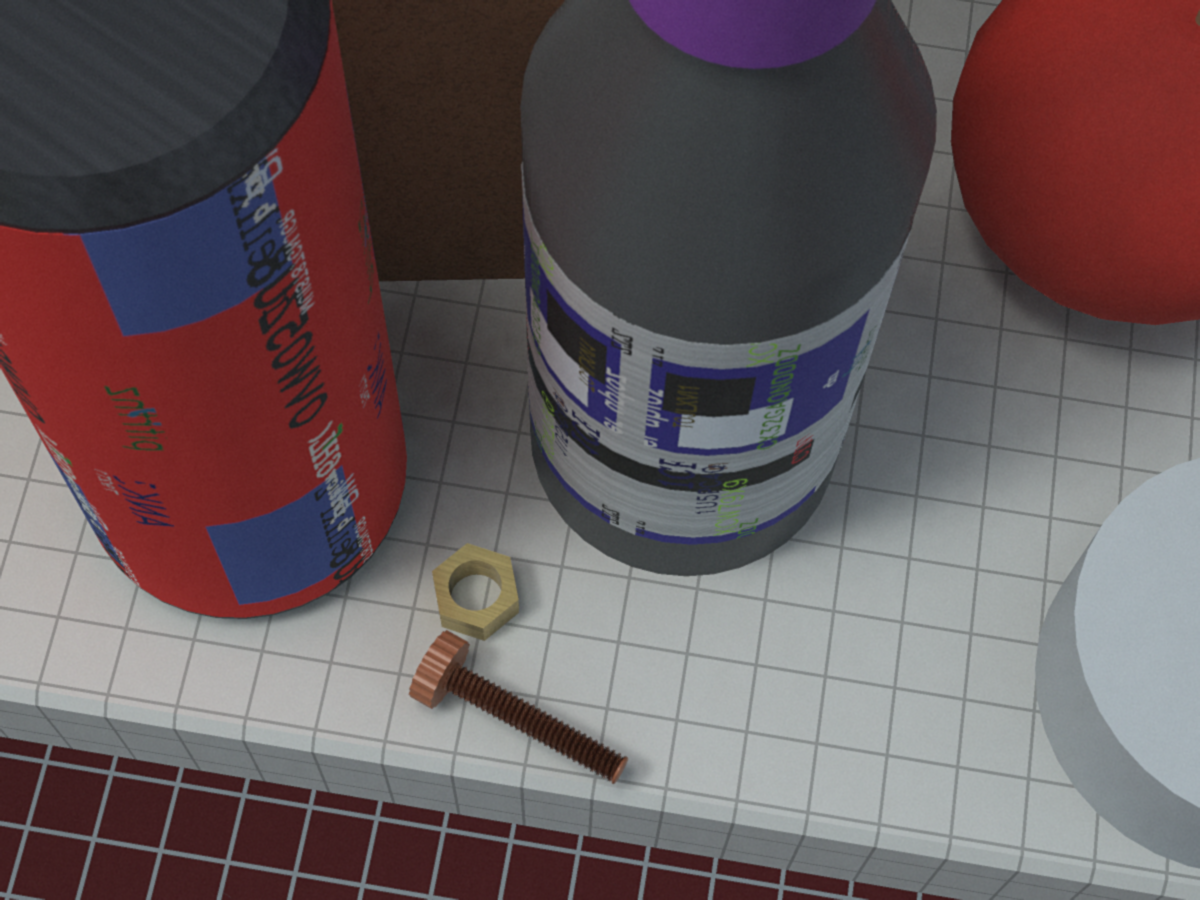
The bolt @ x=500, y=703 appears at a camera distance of 0.322 metres.
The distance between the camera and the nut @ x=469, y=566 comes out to 0.334 metres.
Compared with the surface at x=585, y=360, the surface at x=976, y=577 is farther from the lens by 0.060 metres.
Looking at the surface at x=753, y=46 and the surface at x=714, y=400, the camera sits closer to the surface at x=753, y=46.
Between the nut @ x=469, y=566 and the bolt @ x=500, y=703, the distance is 0.025 metres.
